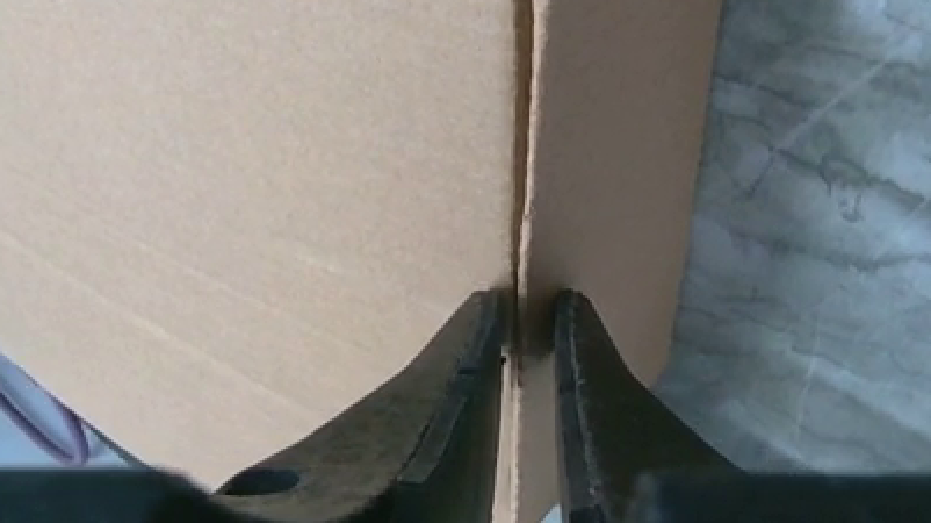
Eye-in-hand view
- the cardboard located at x=263, y=10 camera range (cm): 14
